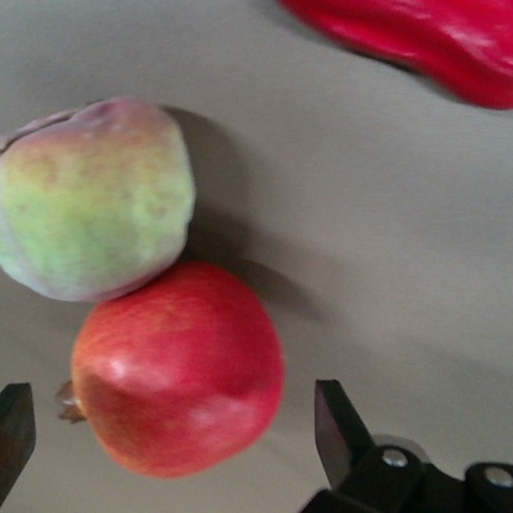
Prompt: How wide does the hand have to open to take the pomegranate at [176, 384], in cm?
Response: 7.3

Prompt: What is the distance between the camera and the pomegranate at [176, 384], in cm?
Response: 15.3

